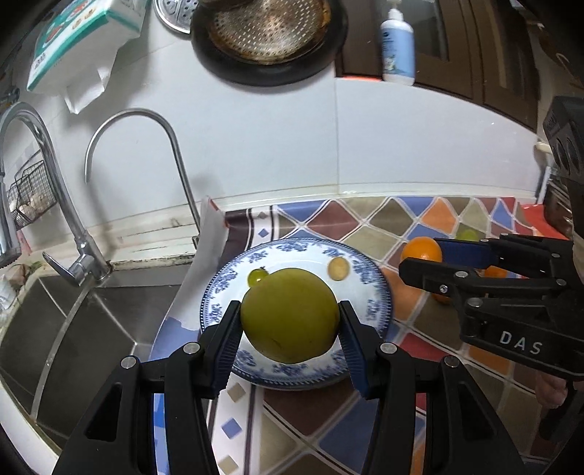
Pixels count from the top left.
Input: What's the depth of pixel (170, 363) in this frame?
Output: 63 mm
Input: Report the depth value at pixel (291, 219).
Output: 374 mm
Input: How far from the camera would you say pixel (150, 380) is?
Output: 60 mm
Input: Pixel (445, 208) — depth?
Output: 359 mm
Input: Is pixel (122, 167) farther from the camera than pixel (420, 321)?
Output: Yep
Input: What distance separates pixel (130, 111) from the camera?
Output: 165 mm
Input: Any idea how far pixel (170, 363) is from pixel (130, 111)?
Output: 252 mm
